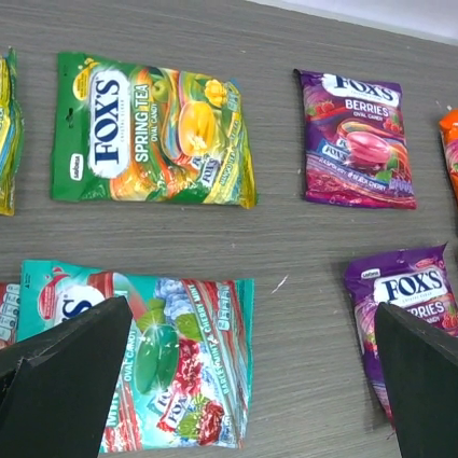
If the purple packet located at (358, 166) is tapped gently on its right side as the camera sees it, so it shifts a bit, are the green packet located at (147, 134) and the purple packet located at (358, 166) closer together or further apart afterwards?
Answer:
Closer together.
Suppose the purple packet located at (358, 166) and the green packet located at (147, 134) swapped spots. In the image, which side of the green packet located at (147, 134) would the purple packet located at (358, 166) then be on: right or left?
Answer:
Left.
